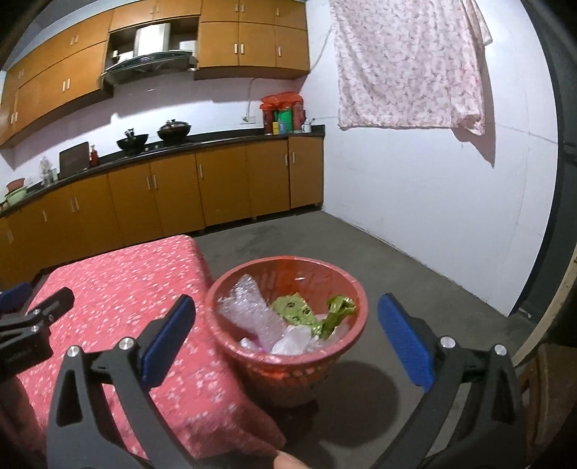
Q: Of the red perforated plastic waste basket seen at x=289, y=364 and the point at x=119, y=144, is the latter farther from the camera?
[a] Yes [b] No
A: [a] Yes
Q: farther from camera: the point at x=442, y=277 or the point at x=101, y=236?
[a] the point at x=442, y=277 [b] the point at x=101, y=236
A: [b] the point at x=101, y=236
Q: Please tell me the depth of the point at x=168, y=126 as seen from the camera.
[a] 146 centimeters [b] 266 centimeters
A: [a] 146 centimeters
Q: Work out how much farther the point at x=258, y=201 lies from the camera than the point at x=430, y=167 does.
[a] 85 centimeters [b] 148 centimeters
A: [a] 85 centimeters
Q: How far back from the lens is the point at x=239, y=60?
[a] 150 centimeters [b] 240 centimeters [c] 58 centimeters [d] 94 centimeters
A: [a] 150 centimeters
